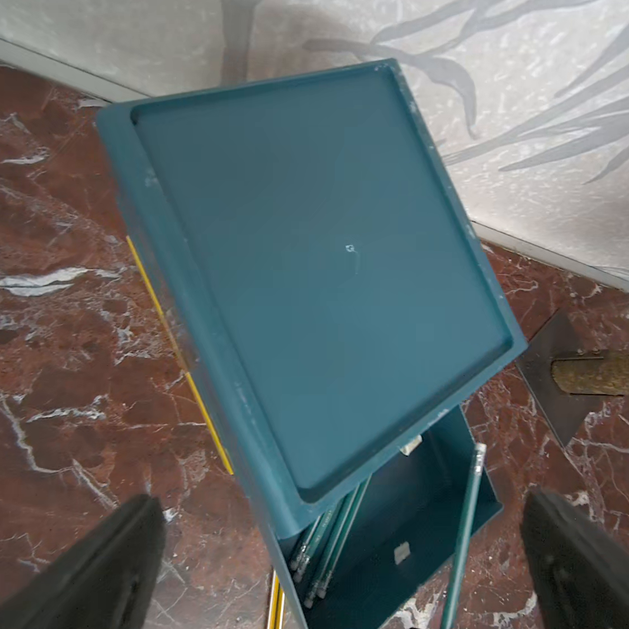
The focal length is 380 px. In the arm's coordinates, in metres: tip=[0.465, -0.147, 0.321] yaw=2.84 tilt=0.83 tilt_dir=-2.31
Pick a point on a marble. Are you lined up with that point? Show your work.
Marble: pixel (3, 407)
Where the gripper would land if it went straight down: (264, 468)
Offset right in the picture ≈ -0.165 m
Offset up in the picture ≈ 0.028 m
Picture right, in the arm's axes = (cos(yaw), sin(yaw)) = (cos(2.84), sin(2.84)) = (-0.955, 0.297)
Picture up, in the arm's axes = (-sin(yaw), cos(yaw)) = (-0.297, -0.955)
Move = offset right · picture right + offset up · picture up = -0.165 · (-0.955, 0.297) + 0.028 · (-0.297, -0.955) = (0.149, -0.076) m
Target = tip + move = (0.465, -0.147) + (0.149, -0.076) = (0.614, -0.223) m
Length of the move = √(0.149² + (-0.076)²) = 0.167 m
Lined up (within 0.02 m)? 0.167 ≥ 0.02, so no
